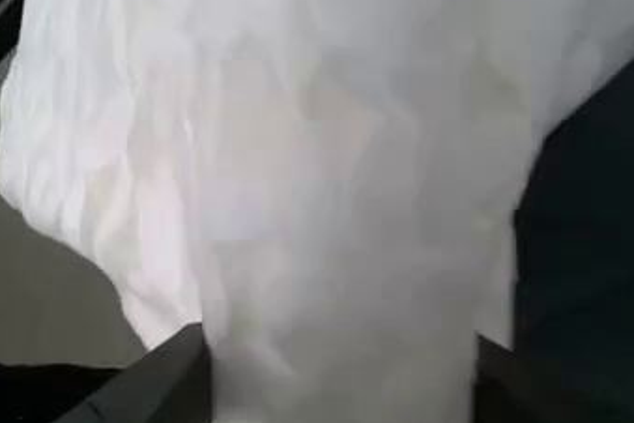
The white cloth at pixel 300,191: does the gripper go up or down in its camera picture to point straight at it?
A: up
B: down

A: up

